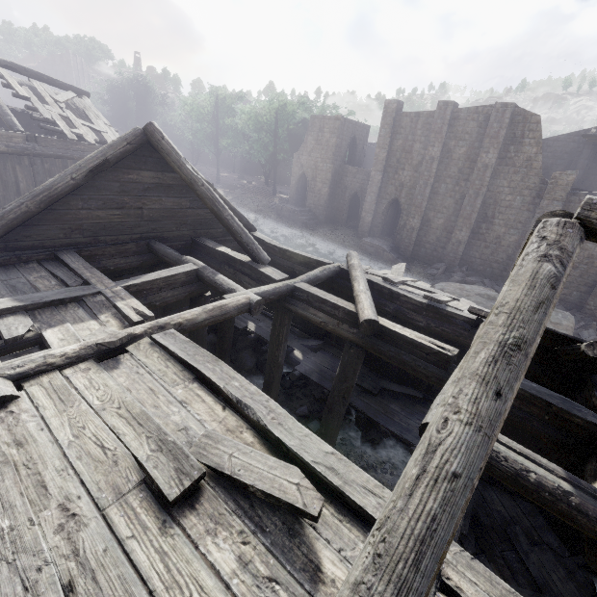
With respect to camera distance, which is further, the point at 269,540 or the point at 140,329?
the point at 140,329

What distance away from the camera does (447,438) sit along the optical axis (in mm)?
2271

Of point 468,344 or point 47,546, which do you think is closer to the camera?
point 47,546

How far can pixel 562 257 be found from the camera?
302cm

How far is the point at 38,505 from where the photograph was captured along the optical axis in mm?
2797

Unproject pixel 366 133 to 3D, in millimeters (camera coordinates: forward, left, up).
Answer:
(35010, -7797, 18976)

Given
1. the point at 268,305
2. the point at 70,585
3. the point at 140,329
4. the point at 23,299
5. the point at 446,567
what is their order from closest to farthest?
the point at 70,585
the point at 446,567
the point at 140,329
the point at 23,299
the point at 268,305

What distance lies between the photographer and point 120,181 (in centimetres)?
826

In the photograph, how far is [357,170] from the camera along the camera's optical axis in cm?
3228

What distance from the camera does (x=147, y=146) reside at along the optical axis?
333 inches

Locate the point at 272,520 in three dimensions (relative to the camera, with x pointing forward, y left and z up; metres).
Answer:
(2.99, 0.24, -2.13)

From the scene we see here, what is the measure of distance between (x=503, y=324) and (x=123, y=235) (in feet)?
30.7

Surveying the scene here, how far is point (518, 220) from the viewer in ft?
75.5

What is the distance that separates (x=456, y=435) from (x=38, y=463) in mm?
3901

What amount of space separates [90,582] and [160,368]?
253cm

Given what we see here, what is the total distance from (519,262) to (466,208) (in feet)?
83.7

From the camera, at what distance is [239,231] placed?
29.0 feet

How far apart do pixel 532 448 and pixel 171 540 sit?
30.1 ft

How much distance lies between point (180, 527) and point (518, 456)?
4156 mm

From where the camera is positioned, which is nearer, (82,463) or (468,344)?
(82,463)

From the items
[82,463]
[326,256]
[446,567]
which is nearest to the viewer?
[446,567]

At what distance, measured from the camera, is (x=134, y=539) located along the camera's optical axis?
2682mm

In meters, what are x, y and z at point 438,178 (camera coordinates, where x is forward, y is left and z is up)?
(26.20, -12.05, 10.34)
